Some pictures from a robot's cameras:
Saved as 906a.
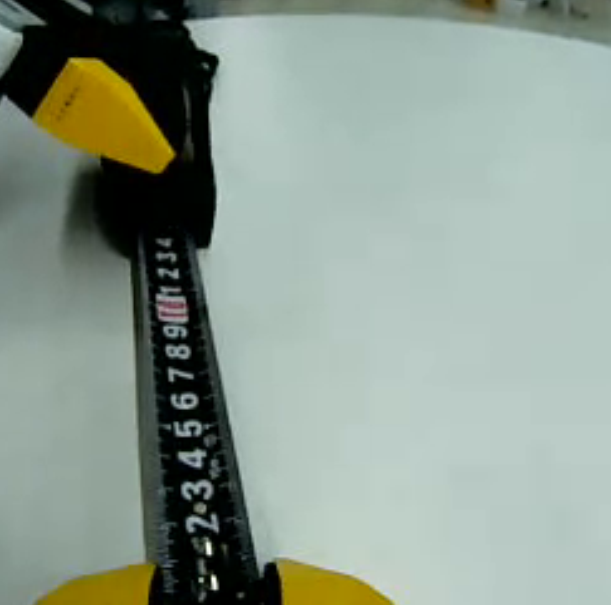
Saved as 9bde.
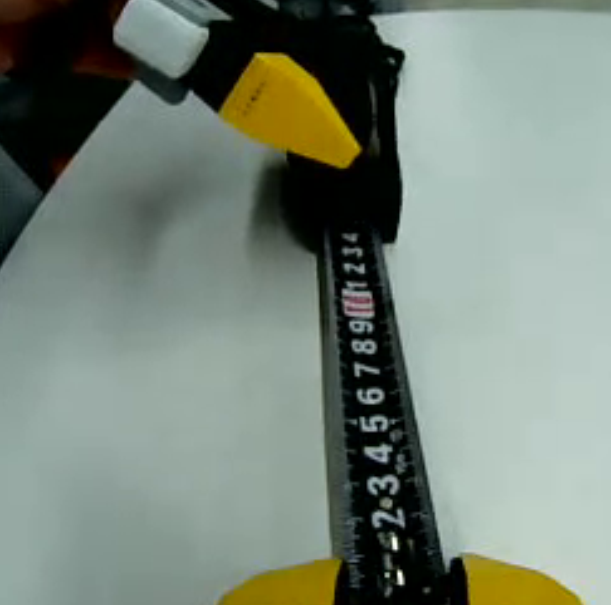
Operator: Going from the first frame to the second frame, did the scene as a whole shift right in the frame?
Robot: Yes.
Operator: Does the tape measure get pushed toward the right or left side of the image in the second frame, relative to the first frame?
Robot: Right.
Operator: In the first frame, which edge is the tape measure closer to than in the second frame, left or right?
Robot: Left.
